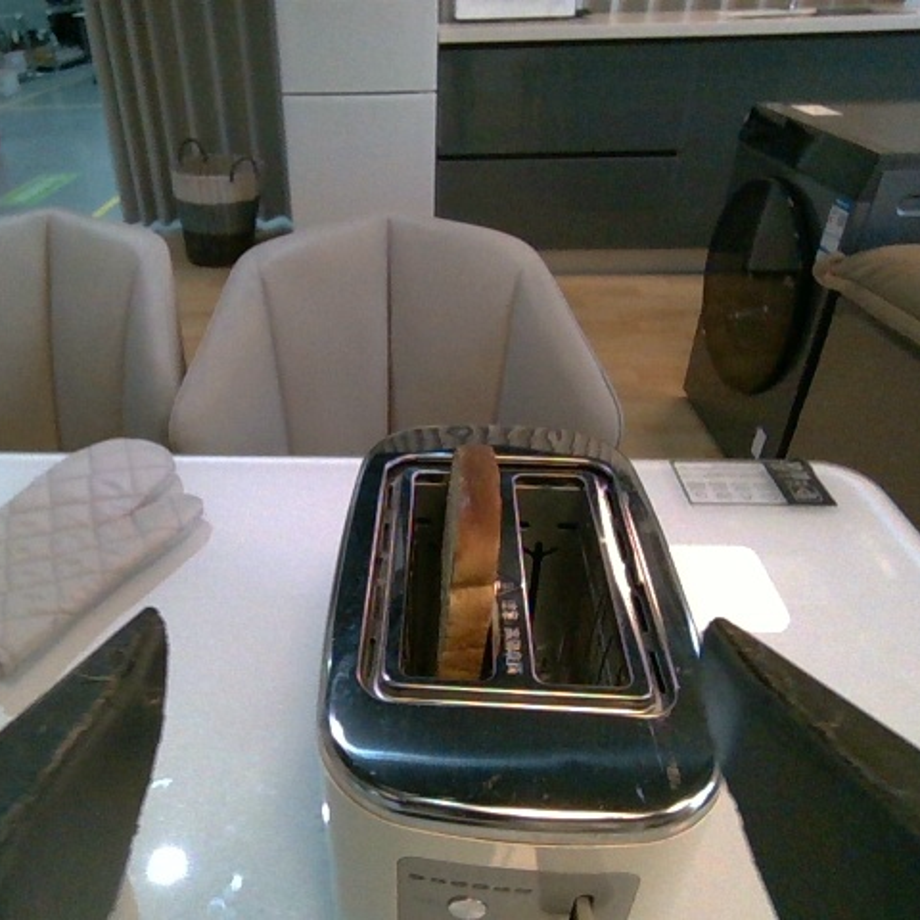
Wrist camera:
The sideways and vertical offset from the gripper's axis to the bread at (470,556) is 3 cm to the right and 12 cm down.
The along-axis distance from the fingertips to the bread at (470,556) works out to 18 cm.
